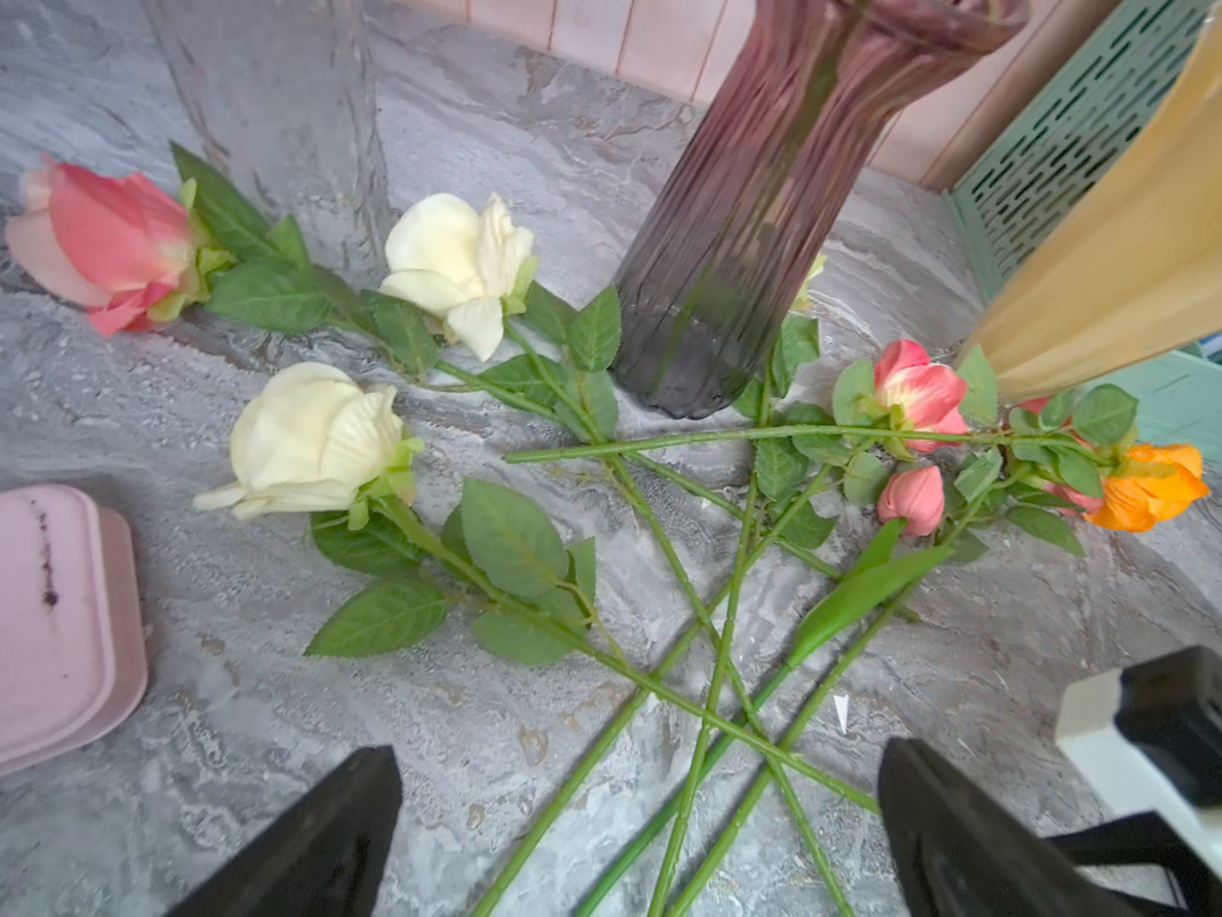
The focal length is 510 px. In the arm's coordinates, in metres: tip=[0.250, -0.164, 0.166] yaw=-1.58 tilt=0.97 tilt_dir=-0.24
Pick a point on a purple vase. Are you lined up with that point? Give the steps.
Purple vase: pixel (837, 62)
Spot straight below the gripper: (529, 752)
Offset right in the image ≈ 0.054 m
Offset up in the image ≈ 0.180 m
Image right, in the arm's axes = (cos(yaw), sin(yaw)) = (cos(-1.58), sin(-1.58)) = (-0.009, -1.000)
Image up, in the arm's axes = (-sin(yaw), cos(yaw)) = (1.000, -0.009)
Move = offset right * image right + offset up * image up = 0.054 * (-0.009, -1.000) + 0.180 * (1.000, -0.009) = (0.180, -0.056) m
New position = tip + move = (0.250, -0.164) + (0.180, -0.056) = (0.430, -0.220) m
Distance to move = sqrt(0.180^2 + (-0.056)^2) = 0.189 m
Lined up (within 0.02 m)? 0.189 >= 0.02, so no
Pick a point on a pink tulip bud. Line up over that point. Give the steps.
Pink tulip bud: pixel (913, 498)
Spot straight below the gripper: (529, 752)
Offset right in the image ≈ 0.218 m
Offset up in the image ≈ 0.127 m
Image right, in the arm's axes = (cos(yaw), sin(yaw)) = (cos(-1.58), sin(-1.58)) = (-0.009, -1.000)
Image up, in the arm's axes = (-sin(yaw), cos(yaw)) = (1.000, -0.009)
Move = offset right * image right + offset up * image up = 0.218 * (-0.009, -1.000) + 0.127 * (1.000, -0.009) = (0.125, -0.219) m
New position = tip + move = (0.250, -0.164) + (0.125, -0.219) = (0.375, -0.383) m
Distance to move = sqrt(0.125^2 + (-0.219)^2) = 0.252 m
Lined up before moving (within 0.02 m)? 0.252 >= 0.02, so no
